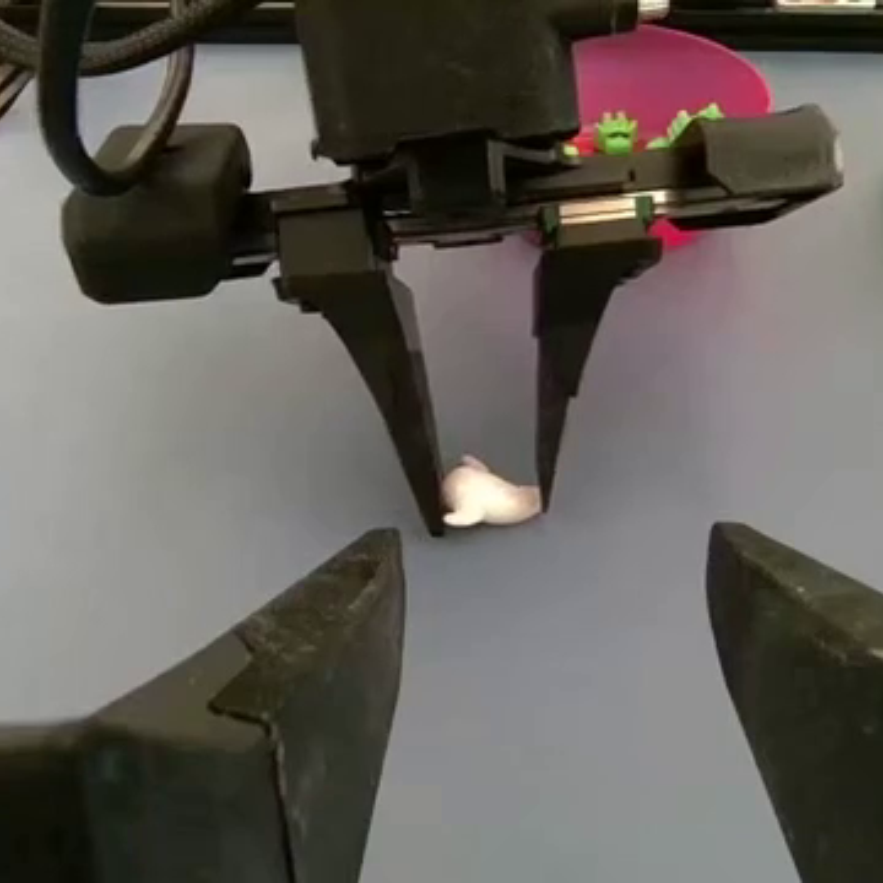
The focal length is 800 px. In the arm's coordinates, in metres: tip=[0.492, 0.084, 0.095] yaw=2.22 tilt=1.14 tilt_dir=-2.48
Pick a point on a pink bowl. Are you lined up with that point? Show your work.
Pink bowl: at (653, 72)
Spot straight below the gripper: (536, 820)
Error right in the image ≈ 0.065 m
Error up in the image ≈ 0.287 m
Image right, in the arm's axes = (cos(yaw), sin(yaw)) = (cos(2.22), sin(2.22)) = (-0.605, 0.797)
Image up, in the arm's axes = (-sin(yaw), cos(yaw)) = (-0.797, -0.605)
Move = error right * image right + error up * image up = 0.065 * (-0.605, 0.797) + 0.287 * (-0.797, -0.605) = (-0.268, -0.122) m
New position = tip + move = (0.492, 0.084) + (-0.268, -0.122) = (0.224, -0.038) m
Length of the move = sqrt((-0.268)^2 + (-0.122)^2) = 0.294 m
Lined up (within 0.02 m)? 0.294 >= 0.02, so no
